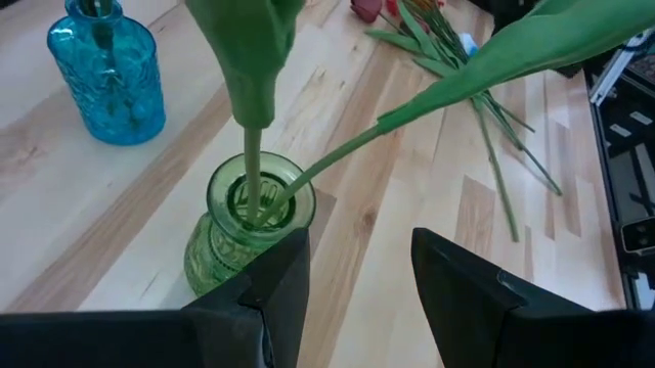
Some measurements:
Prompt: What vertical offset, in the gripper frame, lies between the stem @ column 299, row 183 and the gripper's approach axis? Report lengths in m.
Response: 0.008 up

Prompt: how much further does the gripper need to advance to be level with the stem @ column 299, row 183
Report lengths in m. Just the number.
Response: 0.039

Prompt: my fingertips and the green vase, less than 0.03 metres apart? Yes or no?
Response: No.

